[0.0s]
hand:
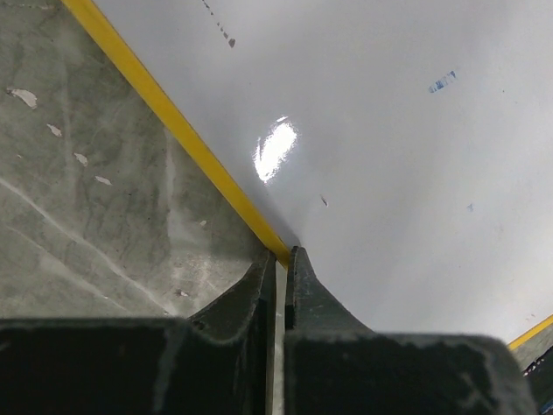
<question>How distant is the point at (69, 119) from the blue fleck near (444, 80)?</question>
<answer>About 12.5 centimeters.</answer>
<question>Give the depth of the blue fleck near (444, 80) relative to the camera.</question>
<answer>About 13.4 centimeters.</answer>
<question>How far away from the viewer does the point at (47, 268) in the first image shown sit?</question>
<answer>About 13.2 centimeters.</answer>
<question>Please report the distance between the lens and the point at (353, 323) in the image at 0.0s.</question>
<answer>About 7.7 centimeters.</answer>
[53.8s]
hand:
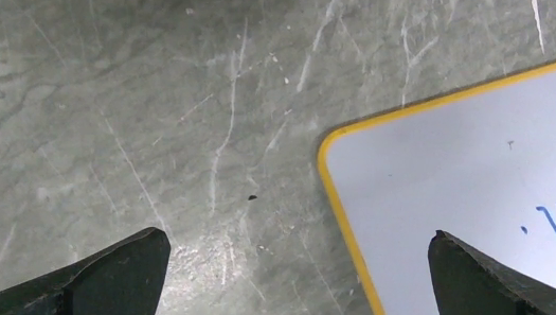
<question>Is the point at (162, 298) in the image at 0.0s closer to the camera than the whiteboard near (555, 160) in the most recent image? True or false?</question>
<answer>True.</answer>
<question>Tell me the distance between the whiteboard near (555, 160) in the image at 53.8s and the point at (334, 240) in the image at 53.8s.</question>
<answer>About 17.1 centimeters.</answer>
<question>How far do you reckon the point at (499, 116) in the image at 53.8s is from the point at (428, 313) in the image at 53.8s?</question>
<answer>About 15.3 centimeters.</answer>
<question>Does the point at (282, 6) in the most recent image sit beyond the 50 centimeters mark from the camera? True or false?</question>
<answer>False.</answer>
